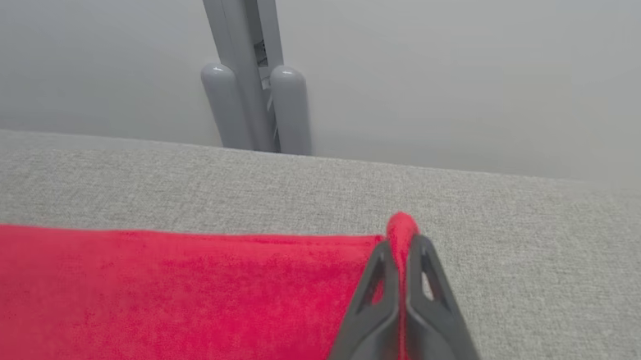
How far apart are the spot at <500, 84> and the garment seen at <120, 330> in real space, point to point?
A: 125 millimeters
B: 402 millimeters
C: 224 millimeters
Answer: B: 402 millimeters
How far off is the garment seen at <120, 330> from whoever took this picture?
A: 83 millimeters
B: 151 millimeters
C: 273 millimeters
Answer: B: 151 millimeters
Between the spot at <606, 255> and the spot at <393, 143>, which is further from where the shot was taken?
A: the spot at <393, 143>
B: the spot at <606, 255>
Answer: A: the spot at <393, 143>
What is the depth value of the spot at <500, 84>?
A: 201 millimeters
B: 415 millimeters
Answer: B: 415 millimeters
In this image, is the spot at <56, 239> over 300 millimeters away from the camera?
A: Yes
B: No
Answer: B: No
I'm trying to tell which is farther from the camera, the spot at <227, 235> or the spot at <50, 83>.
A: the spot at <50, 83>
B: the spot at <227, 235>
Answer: A: the spot at <50, 83>
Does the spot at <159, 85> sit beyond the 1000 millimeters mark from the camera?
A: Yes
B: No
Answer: B: No
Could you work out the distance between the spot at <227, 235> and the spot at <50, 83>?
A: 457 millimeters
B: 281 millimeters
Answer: A: 457 millimeters
